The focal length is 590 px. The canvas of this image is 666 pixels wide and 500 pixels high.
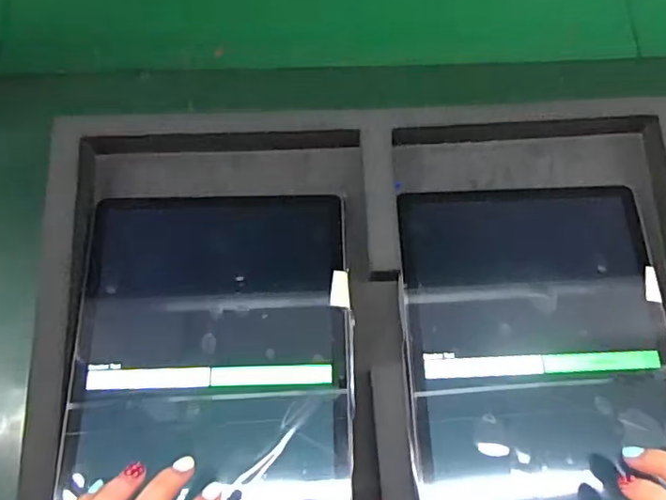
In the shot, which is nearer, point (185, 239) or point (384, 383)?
point (384, 383)

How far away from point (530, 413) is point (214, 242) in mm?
229

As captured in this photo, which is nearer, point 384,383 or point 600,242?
point 384,383

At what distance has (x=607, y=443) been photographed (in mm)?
329

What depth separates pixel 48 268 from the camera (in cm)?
37.2

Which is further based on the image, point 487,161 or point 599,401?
point 487,161

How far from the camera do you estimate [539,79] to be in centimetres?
59.1

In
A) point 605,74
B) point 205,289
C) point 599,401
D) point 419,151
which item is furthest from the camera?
point 605,74

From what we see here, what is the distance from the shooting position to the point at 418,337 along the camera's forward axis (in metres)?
0.361

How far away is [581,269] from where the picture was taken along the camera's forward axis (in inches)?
14.99

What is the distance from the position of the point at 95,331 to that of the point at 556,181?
323mm

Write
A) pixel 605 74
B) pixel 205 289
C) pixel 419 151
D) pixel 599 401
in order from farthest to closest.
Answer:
pixel 605 74 → pixel 419 151 → pixel 205 289 → pixel 599 401

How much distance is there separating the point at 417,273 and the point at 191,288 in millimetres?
146

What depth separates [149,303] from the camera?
14.72 inches

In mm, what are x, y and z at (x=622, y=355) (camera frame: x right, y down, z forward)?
(179, 66, 353)

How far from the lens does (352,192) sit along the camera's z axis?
404 mm

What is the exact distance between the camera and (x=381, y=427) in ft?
1.112

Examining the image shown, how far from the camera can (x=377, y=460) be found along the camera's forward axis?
1.091 feet

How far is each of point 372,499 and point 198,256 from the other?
0.622 ft

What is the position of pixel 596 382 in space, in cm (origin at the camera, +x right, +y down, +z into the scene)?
(16.0, 8.1, 34.5)

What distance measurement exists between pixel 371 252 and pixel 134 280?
153 mm

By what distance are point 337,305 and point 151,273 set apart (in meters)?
0.122

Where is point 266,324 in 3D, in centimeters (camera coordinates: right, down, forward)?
(-4.2, 4.7, 36.6)
